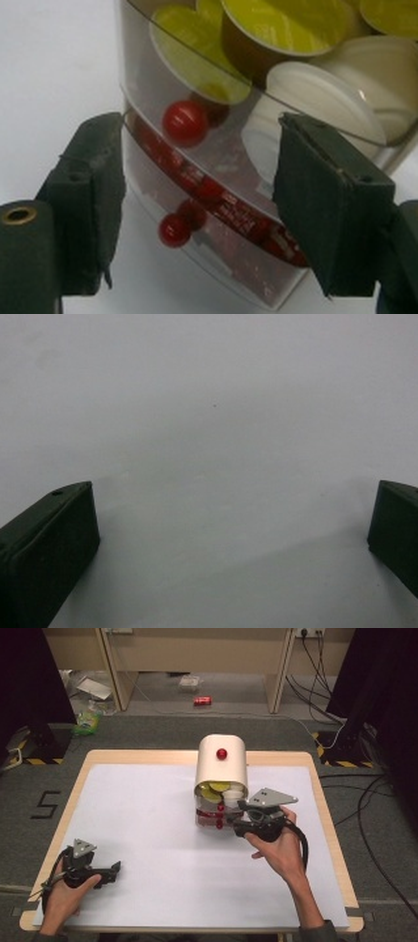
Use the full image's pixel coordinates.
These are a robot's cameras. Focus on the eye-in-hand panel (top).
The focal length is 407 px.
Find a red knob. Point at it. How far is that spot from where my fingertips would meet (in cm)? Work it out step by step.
Where the fingertips would meet: pixel (195, 139), depth ≈ 11.2 cm
Red knob: pixel (185, 122), depth ≈ 14.5 cm
Ahead = object depth - fingertip depth = 14.5 - 11.2 = 3.3 cm
Right of the fingertips ≈ -0.1 cm
Down from the fingertips ≈ -0.4 cm
Total distance = √(ahead² + right² + down²) = √(3.3² + (-0.1)² + (-0.4)²) = 3.3 cm
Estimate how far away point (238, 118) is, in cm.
14.4
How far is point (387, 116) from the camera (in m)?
0.13
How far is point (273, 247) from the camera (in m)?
0.18
